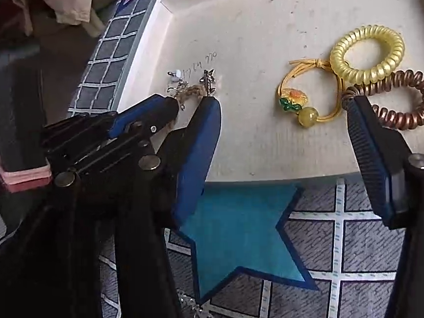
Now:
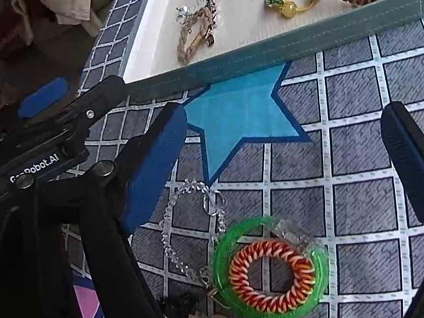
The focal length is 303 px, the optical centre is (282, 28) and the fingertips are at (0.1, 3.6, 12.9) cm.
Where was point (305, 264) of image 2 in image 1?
out of view
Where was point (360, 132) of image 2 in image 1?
[375, 291]
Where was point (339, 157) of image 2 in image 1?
[347, 312]
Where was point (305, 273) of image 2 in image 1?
out of view
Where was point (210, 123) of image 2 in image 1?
[202, 238]
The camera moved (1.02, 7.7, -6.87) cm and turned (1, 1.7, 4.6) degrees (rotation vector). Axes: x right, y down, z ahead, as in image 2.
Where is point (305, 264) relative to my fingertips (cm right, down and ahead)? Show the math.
Same point in image 1: out of view, so can't triangulate
Depth ≈ 13.2 cm
Right of the camera ≈ 1.3 cm
Down from the camera ≈ 13.4 cm
From the fingertips = (right, down, depth) - fingertips = (1.3, 13.4, 13.2) - (0.1, 3.6, 12.9) = (1.2, 9.8, 0.3) cm
Between the fingers? no
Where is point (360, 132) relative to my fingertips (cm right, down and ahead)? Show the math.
Same point in image 1: (375, 291)
Lens distortion: too large to triangulate
Depth ≈ 18.2 cm
Right of the camera ≈ 5.0 cm
Down from the camera ≈ 6.7 cm
From the fingertips = (right, down, depth) - fingertips = (5.0, 6.7, 18.2) - (0.1, 3.6, 12.9) = (4.9, 3.1, 5.3) cm
Between the fingers? no
